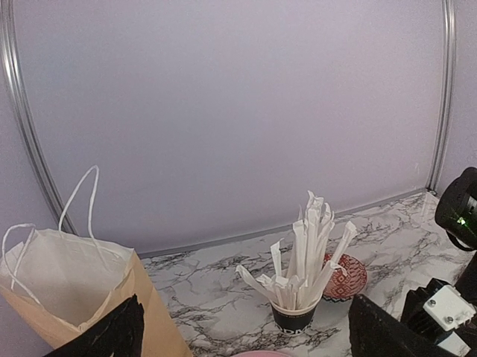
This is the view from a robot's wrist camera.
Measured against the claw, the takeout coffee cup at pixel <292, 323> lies right.
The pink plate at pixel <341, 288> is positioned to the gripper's right.
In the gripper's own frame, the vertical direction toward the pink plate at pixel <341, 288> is down.
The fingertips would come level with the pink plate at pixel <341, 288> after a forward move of 265 mm.
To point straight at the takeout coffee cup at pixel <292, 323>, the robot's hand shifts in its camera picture down.
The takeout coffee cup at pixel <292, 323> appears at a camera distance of 352 mm.
